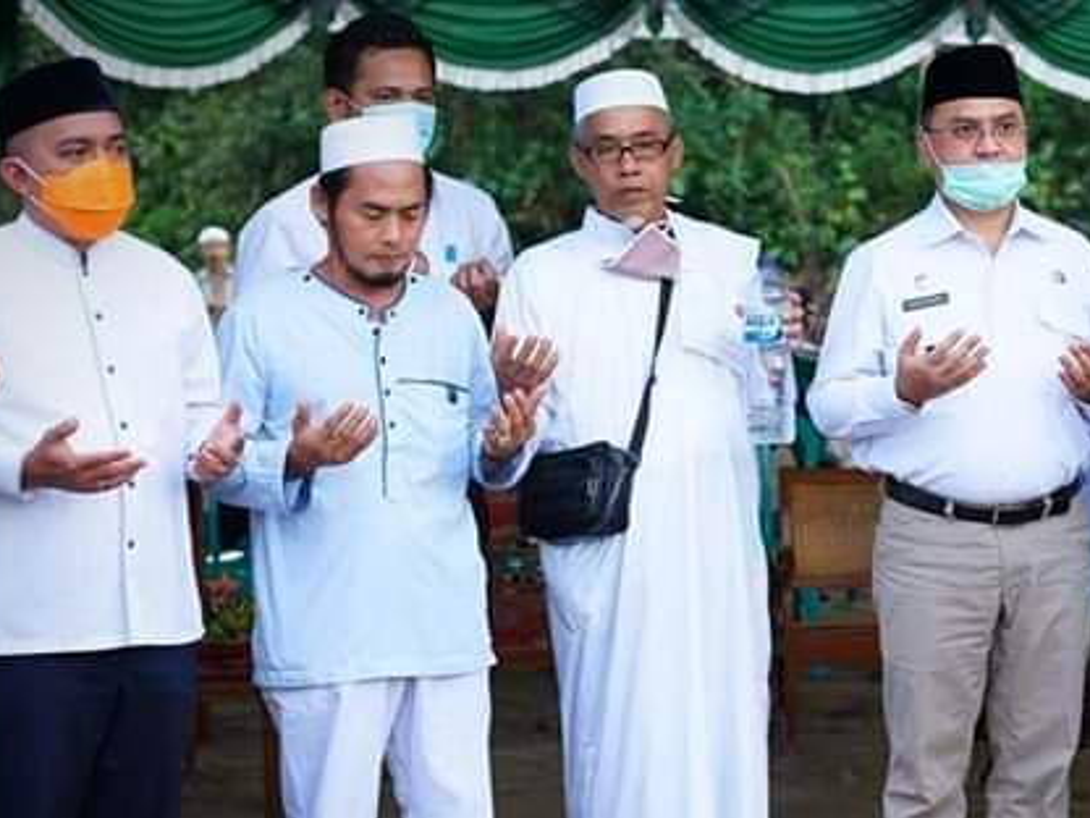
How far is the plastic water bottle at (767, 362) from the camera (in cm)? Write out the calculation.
Opposite edges: (765, 254), (774, 446)
True span ≈ 40.6 cm
Span in pixels = sqrt((774 - 765)^2 + (446 - 254)^2) = 192 px
Focal length ≈ 2460 px
Distance = focal length * true span / span in pixels = 2460 * 40.6 / 192 = 520.2 cm
